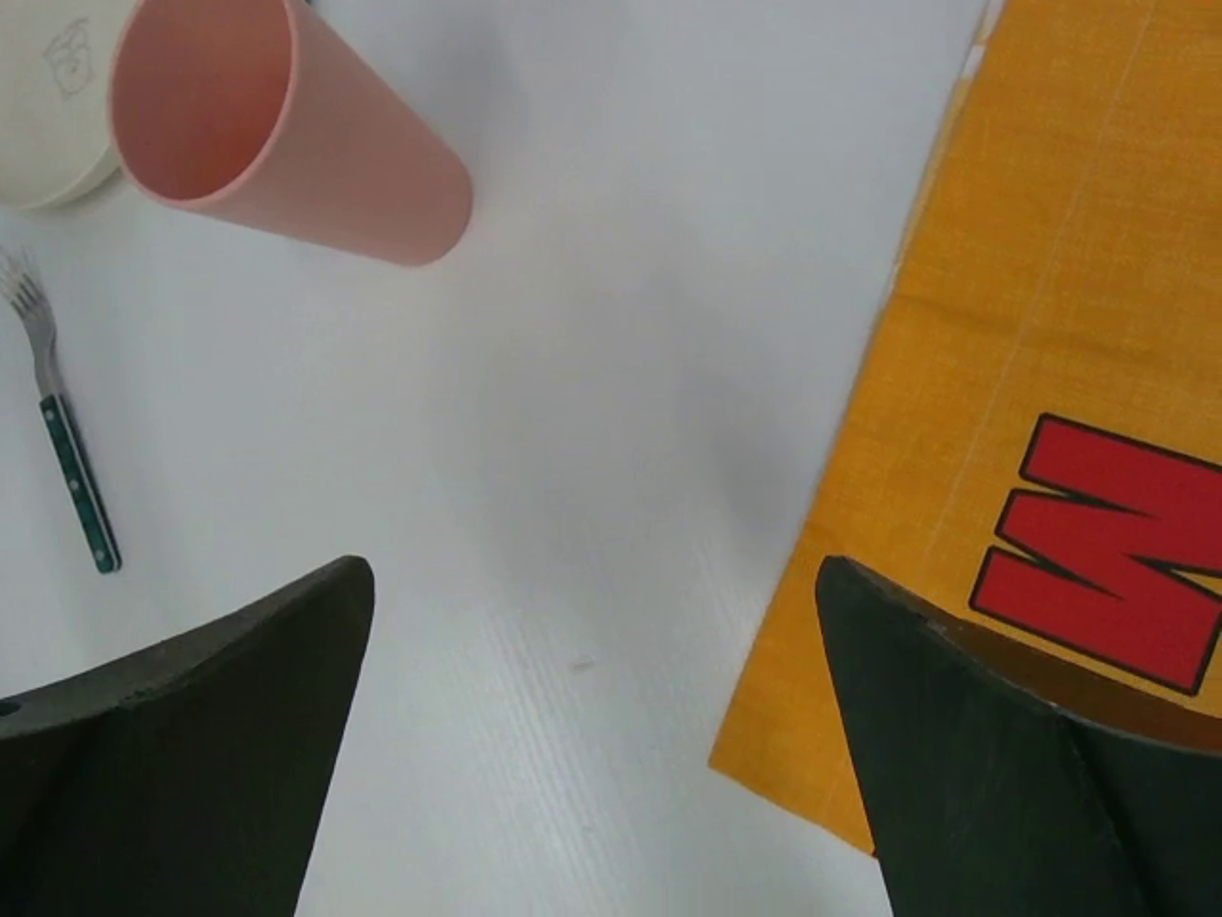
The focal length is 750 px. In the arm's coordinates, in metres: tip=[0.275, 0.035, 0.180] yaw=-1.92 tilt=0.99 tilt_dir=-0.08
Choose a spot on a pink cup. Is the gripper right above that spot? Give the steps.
Pink cup: at (249, 119)
Going straight down, the gripper lands at: (749, 539)
Gap right in the image ≈ -0.186 m
Gap up in the image ≈ 0.170 m
Image right, in the arm's axes = (cos(yaw), sin(yaw)) = (cos(-1.92), sin(-1.92)) = (-0.342, -0.940)
Image up, in the arm's axes = (-sin(yaw), cos(yaw)) = (0.940, -0.342)
Move = gap right × image right + gap up × image up = -0.186 × (-0.342, -0.940) + 0.170 × (0.940, -0.342) = (0.223, 0.117) m
Target = tip + move = (0.275, 0.035) + (0.223, 0.117) = (0.498, 0.152) m
Length of the move = √(0.223² + 0.117²) = 0.252 m
Lined up (within 0.02 m)? 0.252 ≥ 0.02, so no
